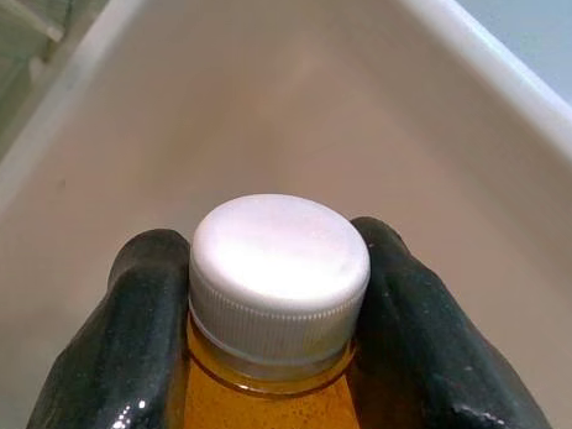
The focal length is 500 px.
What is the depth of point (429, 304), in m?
0.066
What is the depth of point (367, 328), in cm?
7.3
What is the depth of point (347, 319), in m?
0.071
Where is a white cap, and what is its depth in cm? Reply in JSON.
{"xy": [279, 266], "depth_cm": 7.2}
